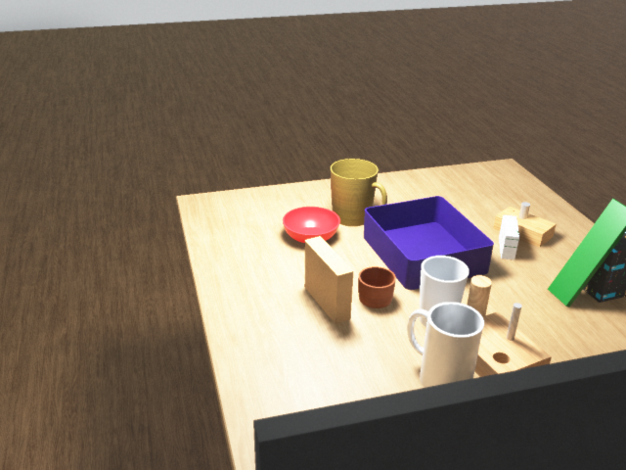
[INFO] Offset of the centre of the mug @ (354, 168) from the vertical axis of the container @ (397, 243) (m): 0.181
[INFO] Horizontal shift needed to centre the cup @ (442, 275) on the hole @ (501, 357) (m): 0.141
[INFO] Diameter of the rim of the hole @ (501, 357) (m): 0.024
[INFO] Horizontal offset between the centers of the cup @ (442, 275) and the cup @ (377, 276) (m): 0.109
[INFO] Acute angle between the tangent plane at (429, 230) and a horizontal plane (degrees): 0
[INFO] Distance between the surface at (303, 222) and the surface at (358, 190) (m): 0.127
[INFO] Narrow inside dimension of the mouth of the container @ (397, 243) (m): 0.161
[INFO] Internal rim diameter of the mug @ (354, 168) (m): 0.088
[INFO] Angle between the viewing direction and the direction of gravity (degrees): 59
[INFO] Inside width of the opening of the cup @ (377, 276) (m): 0.055
